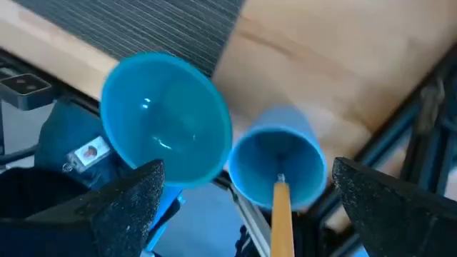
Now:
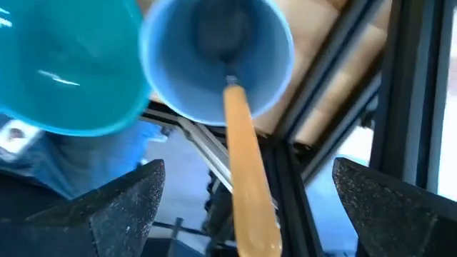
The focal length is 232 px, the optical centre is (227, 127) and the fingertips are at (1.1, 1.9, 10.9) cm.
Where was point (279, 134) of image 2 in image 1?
[311, 218]
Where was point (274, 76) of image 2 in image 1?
[311, 183]
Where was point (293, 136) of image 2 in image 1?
[323, 222]
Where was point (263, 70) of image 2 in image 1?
[304, 174]
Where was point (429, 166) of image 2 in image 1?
out of view
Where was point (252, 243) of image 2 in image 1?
out of view
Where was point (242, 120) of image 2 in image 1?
[284, 208]
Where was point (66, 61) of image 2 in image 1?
[170, 133]
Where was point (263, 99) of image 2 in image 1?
[301, 197]
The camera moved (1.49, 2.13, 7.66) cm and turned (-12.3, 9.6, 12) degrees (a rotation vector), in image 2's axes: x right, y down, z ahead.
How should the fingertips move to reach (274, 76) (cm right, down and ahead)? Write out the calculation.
Match in image 1: (311, 183)
Lens distortion: small
Corrected for the turn = (311, 183) rotated by (12.3, -9.6, -12) degrees = (272, 118)
Shift in y = 118 - 76 = 42 px
Pixels from centre = 118 - 127 = -9 px
Depth = (focal length * move down - pixels from centre * move ahead) / shift = (232 * 2.13 - (-9) * 7.66) / 42 = (494.16 - (-68.94)) / 42 = 563.1 / 42 = 13.4 cm
Right of the camera = (x - centre x) * depth / focal length = (274 - 227) * 13.4 / 232 = 2.7 cm
Down from the camera = (y - centre y) * depth / focal length = (76 - 127) * 13.4 / 232 = -2.9 cm
Offset = (right, down, depth) - fingertips = (2.7, -2.9, 13.4) - (1.1, 1.9, 10.9) = (1.6, -4.8, 2.5) cm
Is that point where the fingertips would close? no
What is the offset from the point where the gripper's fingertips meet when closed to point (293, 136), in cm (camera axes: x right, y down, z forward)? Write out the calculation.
Match in image 1: (323, 222)
Lens distortion: small
Corrected for the turn = (323, 222) rotated by (12.3, -9.6, -12) degrees = (287, 149)
Shift in y = 149 - 136 = 13 px
Pixels from centre = 149 - 127 = 22 px
Depth = (focal length * move down - pixels from centre * move ahead) / shift = (232 * 2.13 - 22 * 7.66) / 13 = (494.16 - 168.52) / 13 = 325.64 / 13 = 25.0 cm
Right of the camera = (x - centre x) * depth / focal length = (293 - 227) * 25.0 / 232 = 7.1 cm
Down from the camera = (y - centre y) * depth / focal length = (136 - 127) * 25.0 / 232 = 1.0 cm
Offset = (right, down, depth) - fingertips = (7.1, 1.0, 25.0) - (1.1, 1.9, 10.9) = (6.0, -0.9, 14.1) cm
Is that point where the fingertips would close? no
